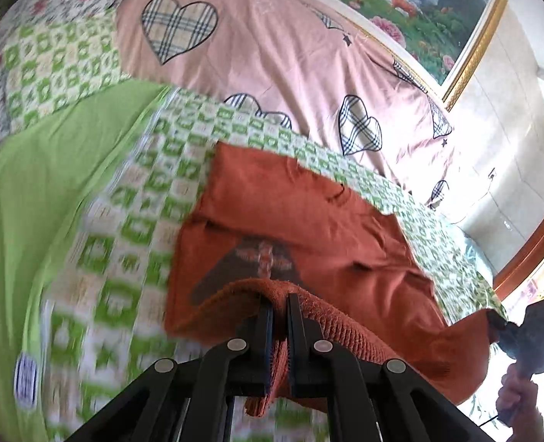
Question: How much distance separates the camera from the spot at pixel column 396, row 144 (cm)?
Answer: Roughly 72.2 cm from the viewpoint.

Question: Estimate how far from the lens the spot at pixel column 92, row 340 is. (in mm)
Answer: About 128 mm.

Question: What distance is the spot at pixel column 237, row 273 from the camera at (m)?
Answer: Somewhere near 0.249 m.

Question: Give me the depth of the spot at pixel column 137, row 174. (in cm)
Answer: The camera is 29.7 cm from the spot at pixel column 137, row 174.

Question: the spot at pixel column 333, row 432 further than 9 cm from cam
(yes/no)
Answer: no

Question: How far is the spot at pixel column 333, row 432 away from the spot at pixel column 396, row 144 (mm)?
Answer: 864 mm

